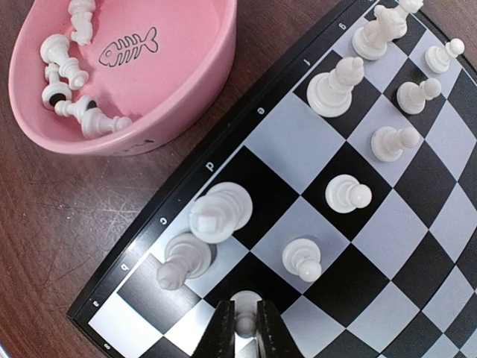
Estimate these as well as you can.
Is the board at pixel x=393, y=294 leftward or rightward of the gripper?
right
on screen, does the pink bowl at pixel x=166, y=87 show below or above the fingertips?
above
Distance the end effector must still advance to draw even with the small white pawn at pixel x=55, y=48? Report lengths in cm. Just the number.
6.2
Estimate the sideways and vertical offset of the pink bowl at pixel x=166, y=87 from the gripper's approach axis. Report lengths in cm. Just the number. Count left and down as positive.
(3.8, -8.1)
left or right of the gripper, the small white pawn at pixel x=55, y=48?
left
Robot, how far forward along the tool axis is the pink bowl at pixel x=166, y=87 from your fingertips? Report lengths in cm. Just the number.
5.8
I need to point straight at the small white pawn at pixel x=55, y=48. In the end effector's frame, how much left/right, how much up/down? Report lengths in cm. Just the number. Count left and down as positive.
(10.9, -11.3)
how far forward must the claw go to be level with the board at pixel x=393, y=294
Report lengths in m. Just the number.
0.006
